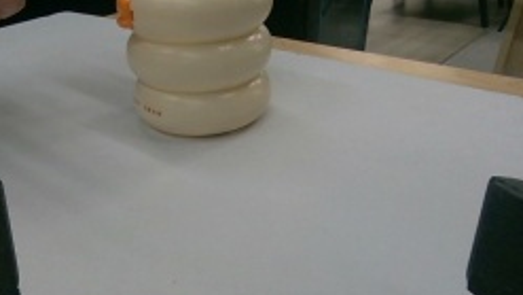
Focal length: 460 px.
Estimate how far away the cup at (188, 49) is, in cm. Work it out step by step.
Actual span ≈ 9.5 cm
Edge pixels: (128, 49), (269, 49)
Span in the image = 269 - 128 = 141 px
Distance from the camera = focal length × actual span / span in the image = 460 × 9.5 / 141 = 31.0 cm
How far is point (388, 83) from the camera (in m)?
0.39
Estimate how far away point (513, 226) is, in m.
0.08
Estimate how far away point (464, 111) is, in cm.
33.8
